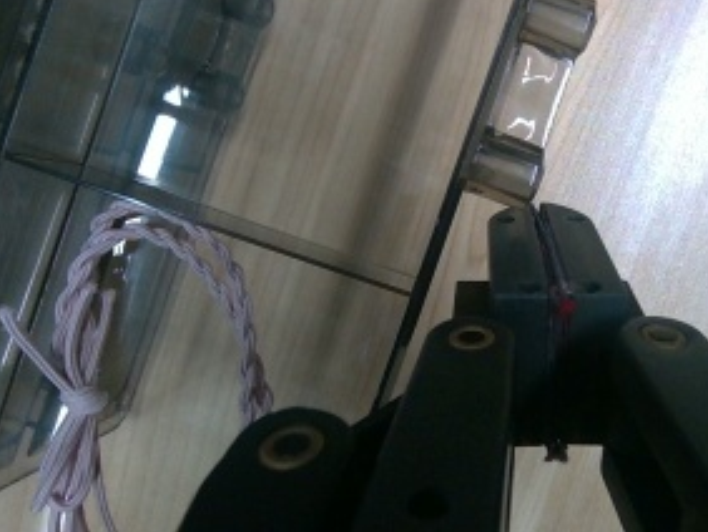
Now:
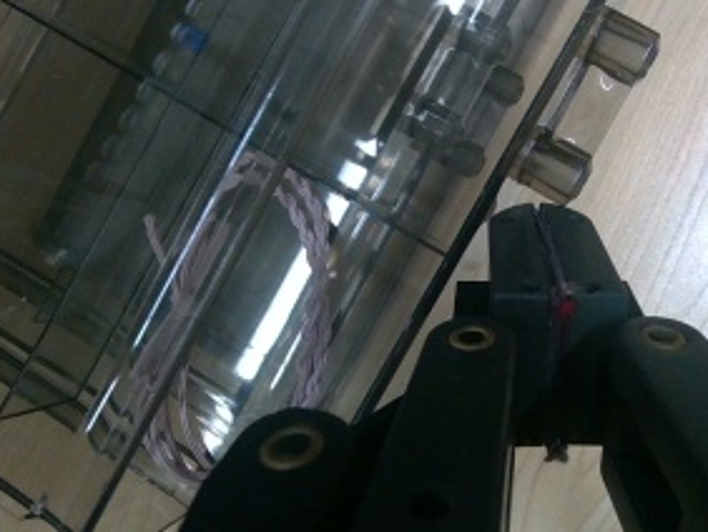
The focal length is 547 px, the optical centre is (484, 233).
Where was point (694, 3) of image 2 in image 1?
out of view
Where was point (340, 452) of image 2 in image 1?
on the gripper
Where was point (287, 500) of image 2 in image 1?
on the gripper
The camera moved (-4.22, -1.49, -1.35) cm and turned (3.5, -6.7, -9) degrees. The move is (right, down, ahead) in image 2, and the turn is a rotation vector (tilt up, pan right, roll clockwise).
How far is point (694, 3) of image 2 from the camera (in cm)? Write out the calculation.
Match in image 1: out of view, so can't triangulate
Depth by eye ≈ 18.4 cm
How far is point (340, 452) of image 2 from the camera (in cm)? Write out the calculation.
Match in image 1: it moves with the camera, so can't triangulate
Depth by eye ≈ 5.7 cm
